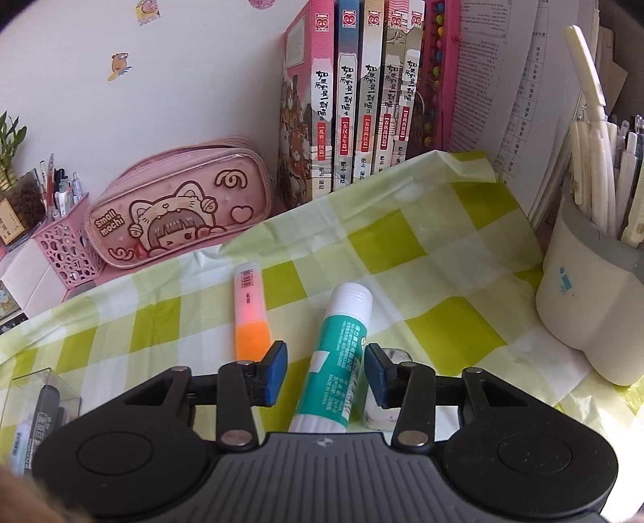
[request] Checking: how far is point [98, 314] from my camera right now (mm)?
[reply] Roughly 245 millimetres.
[request] Checking: how far is point [551, 270] from my camera right now (mm)?
[reply] Roughly 158 millimetres.
[request] Checking: how far is point [299, 238] from my camera right now (mm)?
[reply] Roughly 265 millimetres.
[request] Checking: how far is point [90, 406] from my camera right now (mm)?
[reply] Roughly 169 millimetres.
[request] Checking: how far is point [378, 89] from my camera right now (mm)?
[reply] Roughly 193 millimetres.
[request] Checking: how far is point [336, 188] from my camera right now (mm)?
[reply] Roughly 241 millimetres.
[request] How far away does point [418, 269] sit from the point where this was shot (mm)?
[reply] I'd estimate 236 millimetres.
